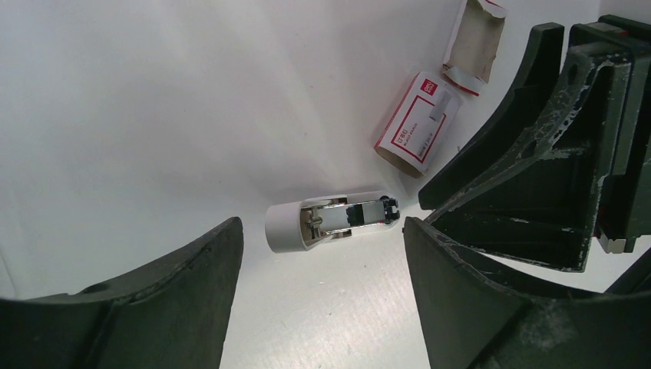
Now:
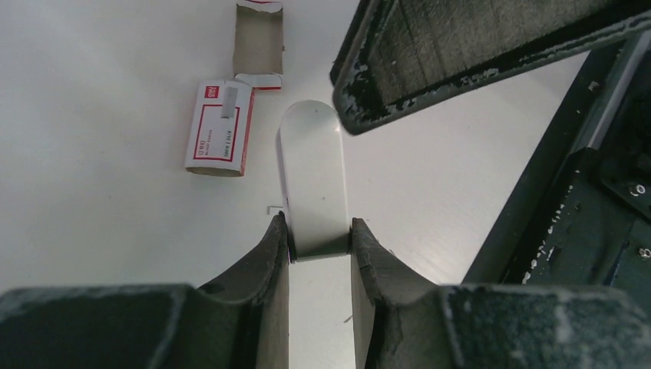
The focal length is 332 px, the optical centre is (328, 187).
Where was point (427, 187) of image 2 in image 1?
hidden
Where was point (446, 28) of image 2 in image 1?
moved
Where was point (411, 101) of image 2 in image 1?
moved
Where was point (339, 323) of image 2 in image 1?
hidden
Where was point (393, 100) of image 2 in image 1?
moved
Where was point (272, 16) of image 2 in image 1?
[490, 19]
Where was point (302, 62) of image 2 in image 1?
[499, 77]
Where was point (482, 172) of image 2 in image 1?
hidden
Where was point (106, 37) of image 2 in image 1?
out of view
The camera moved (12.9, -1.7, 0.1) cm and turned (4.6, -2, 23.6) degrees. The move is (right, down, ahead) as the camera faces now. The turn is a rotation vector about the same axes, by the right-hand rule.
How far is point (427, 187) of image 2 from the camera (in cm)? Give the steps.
In image 1: hidden, so can't triangulate
Depth ≈ 26.3 cm
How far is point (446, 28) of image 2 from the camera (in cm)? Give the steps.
In image 1: it moved, so can't triangulate
Depth ≈ 7.5 cm
